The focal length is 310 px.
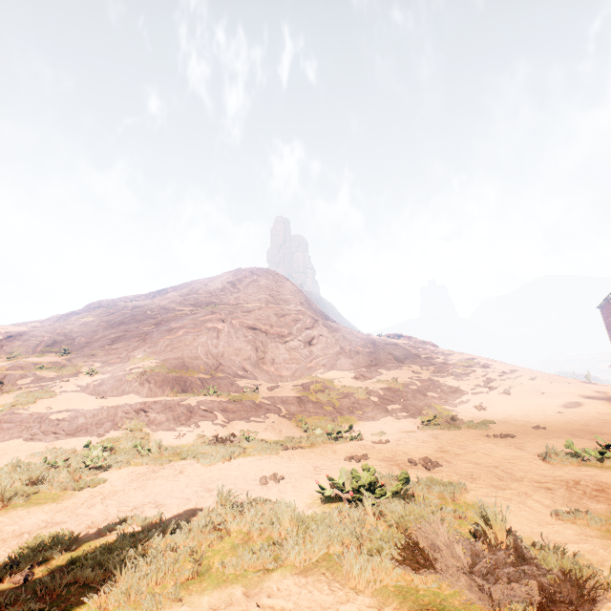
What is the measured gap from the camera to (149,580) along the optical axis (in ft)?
8.76

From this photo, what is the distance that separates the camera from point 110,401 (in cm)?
1400

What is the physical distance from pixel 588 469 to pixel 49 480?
11.2 metres

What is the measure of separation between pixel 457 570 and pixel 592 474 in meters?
5.77

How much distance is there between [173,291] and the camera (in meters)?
43.3

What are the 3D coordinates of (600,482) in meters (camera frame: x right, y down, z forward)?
(4.92, 2.96, 5.11)

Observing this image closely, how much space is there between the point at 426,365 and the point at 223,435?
17.2 m

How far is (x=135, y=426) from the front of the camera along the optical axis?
12.2 m

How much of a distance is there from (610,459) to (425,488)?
15.3ft

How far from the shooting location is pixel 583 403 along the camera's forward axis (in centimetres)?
1480

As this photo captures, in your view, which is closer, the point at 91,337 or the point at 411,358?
the point at 411,358

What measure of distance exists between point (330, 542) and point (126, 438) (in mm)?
10957

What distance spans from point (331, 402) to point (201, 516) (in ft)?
40.9

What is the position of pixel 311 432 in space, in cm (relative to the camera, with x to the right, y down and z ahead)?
(26, 529, 1267)

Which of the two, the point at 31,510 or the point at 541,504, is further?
the point at 31,510

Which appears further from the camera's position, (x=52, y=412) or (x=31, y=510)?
(x=52, y=412)

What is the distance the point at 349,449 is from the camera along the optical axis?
9305mm

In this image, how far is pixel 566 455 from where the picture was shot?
6.45 meters

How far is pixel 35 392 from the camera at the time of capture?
15.0m

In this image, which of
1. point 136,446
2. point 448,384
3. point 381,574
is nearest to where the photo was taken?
point 381,574

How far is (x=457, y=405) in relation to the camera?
1677 cm

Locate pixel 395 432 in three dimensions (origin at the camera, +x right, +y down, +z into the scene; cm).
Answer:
(368, 520, 1246)

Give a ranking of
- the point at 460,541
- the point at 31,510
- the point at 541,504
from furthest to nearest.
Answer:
the point at 31,510
the point at 541,504
the point at 460,541
